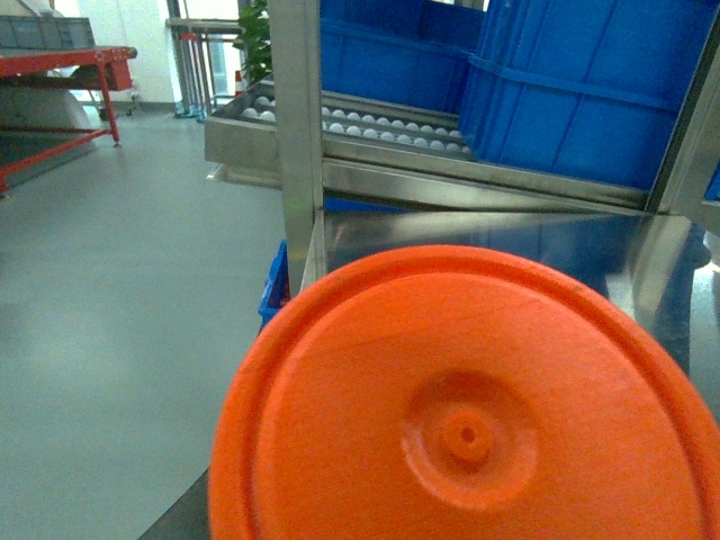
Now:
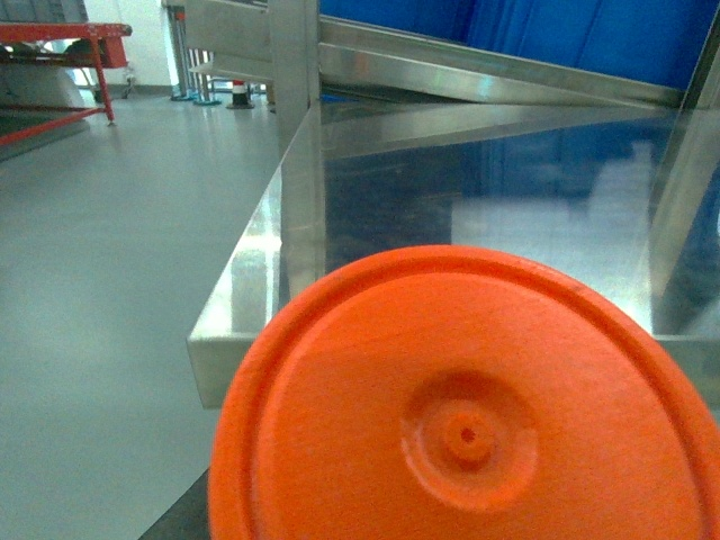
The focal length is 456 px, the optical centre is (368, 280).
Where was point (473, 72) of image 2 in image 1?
[459, 182]
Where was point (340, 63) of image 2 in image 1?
[342, 178]
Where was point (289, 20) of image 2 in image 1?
[297, 146]
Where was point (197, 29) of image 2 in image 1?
[215, 147]
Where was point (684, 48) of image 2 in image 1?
[648, 154]
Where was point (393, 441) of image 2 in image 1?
moved
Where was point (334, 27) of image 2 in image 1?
[336, 144]
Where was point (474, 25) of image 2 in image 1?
[464, 112]
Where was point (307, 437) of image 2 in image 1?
moved
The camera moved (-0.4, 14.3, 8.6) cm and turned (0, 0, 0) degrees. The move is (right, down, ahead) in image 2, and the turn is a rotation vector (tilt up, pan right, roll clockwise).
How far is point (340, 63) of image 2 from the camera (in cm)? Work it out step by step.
Match in image 1: (342, 178)
Lens distortion: small
With the camera's turn undone = (342, 178) rotated by (0, 0, 0) degrees = (342, 178)
Shift in y = 178 - 63 = 115 px
Pixels from centre = 178 - 280 = -102 px
Depth = (focal length × move down - pixels from centre × move ahead) / shift = (456 × 14.3 - (-102) × 8.6) / 115 = (6520.8 - (-877.2)) / 115 = 7398 / 115 = 64.3 cm
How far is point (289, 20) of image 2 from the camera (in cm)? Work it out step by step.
Match in image 1: (297, 146)
Lens distortion: small
With the camera's turn undone = (297, 146) rotated by (0, 0, 0) degrees = (297, 146)
Shift in y = 146 - 20 = 126 px
Pixels from centre = 146 - 280 = -134 px
Depth = (focal length × move down - pixels from centre × move ahead) / shift = (456 × 14.3 - (-134) × 8.6) / 126 = (6520.8 - (-1152.4)) / 126 = 7673.2 / 126 = 60.9 cm
